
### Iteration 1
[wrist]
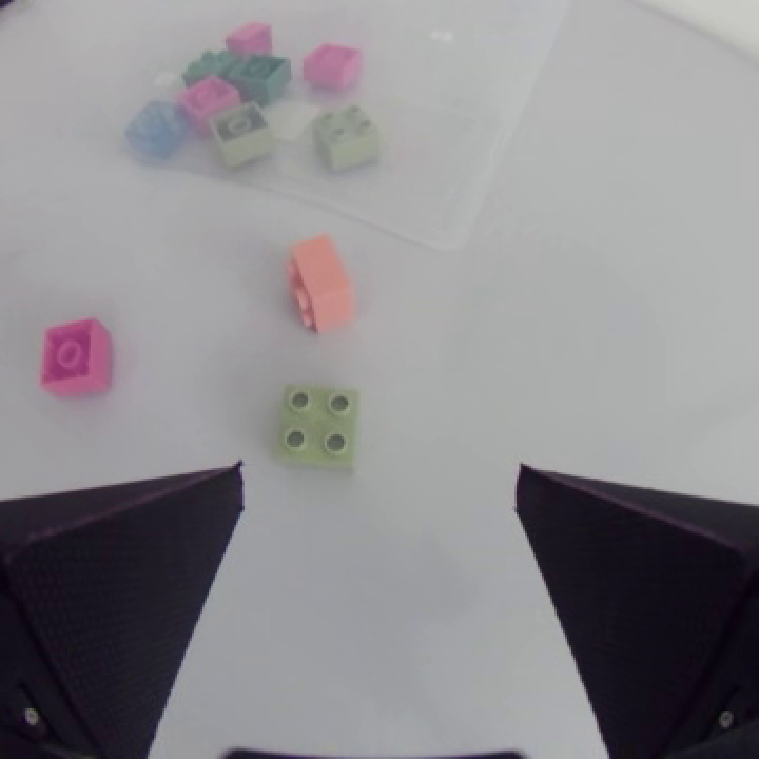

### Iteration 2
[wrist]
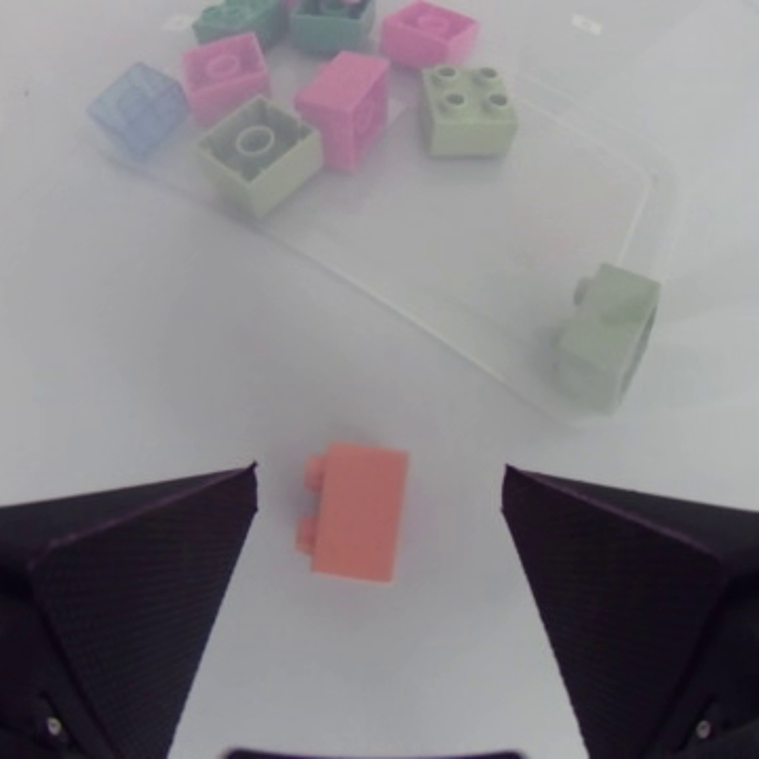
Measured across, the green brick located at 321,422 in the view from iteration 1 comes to 3.0cm.
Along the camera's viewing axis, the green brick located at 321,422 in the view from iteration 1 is 18.8cm out.
